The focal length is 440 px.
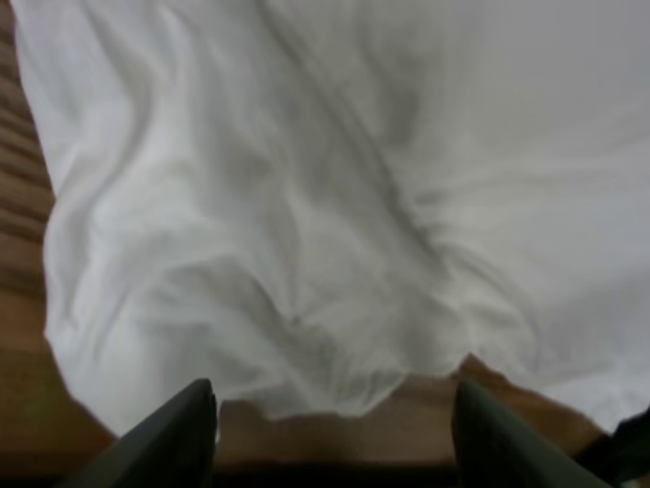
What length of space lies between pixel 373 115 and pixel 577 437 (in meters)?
0.488

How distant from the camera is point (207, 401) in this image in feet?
0.287

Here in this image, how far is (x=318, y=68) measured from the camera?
121mm

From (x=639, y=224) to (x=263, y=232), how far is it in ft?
0.666

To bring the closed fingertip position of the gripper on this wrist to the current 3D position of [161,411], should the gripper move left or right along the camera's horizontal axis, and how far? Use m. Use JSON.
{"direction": "left", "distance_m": 0.030}

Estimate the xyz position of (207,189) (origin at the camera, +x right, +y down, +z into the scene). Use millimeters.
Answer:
(-35, -17, 134)

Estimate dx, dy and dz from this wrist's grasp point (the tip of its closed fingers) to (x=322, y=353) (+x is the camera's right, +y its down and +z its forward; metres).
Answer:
(-0.003, 0.016, 0.108)

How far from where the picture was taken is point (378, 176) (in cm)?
15.1

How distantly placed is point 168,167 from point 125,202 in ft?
0.055

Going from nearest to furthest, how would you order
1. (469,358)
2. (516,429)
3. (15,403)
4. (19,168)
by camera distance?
(516,429) < (19,168) < (15,403) < (469,358)

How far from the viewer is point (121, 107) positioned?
0.111 metres

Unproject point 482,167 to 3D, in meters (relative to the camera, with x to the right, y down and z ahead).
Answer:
(0.060, -0.029, 0.164)

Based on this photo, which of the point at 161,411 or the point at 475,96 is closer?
the point at 161,411

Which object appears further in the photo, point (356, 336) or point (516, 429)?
point (356, 336)

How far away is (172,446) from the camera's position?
7.0cm

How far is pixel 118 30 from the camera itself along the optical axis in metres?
0.101

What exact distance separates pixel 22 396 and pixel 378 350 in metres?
0.148

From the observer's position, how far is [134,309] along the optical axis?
155 mm

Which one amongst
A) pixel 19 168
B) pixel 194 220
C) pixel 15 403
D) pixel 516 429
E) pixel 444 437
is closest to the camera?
pixel 516 429

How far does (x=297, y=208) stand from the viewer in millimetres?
149

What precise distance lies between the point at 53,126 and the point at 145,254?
0.047m

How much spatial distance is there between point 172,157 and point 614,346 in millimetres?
346

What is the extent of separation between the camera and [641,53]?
0.154m

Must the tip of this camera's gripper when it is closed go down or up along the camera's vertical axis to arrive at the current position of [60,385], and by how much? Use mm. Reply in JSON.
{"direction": "down", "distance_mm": 19}

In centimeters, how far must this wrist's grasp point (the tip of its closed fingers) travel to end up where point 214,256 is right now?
7.4

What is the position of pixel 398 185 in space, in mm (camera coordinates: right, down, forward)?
(26, -21, 156)

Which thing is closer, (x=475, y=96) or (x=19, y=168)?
(x=19, y=168)
